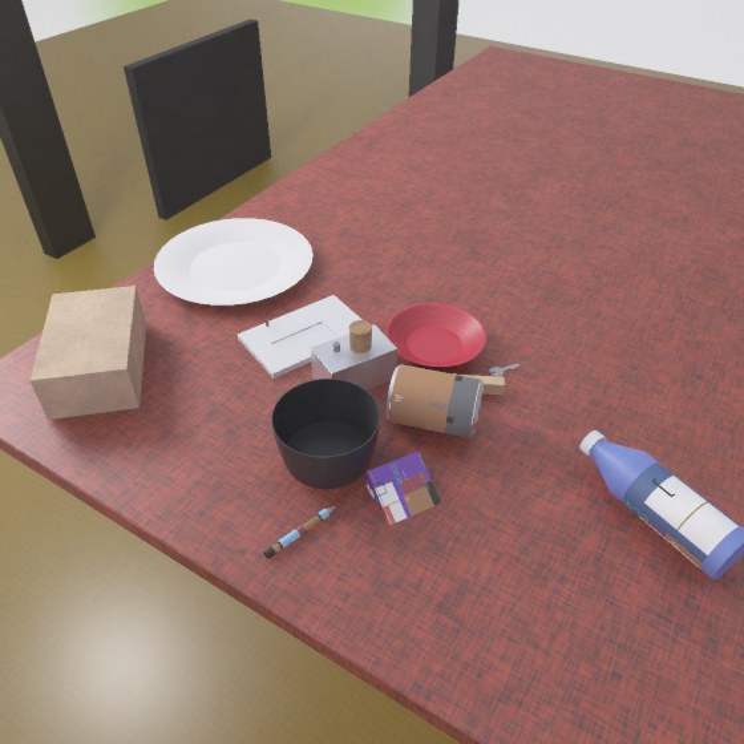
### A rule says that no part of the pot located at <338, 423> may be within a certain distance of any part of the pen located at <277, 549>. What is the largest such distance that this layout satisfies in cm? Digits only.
3

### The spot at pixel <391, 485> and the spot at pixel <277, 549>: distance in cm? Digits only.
15

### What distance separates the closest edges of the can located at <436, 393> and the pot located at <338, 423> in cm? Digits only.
2

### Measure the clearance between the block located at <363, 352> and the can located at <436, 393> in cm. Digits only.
3

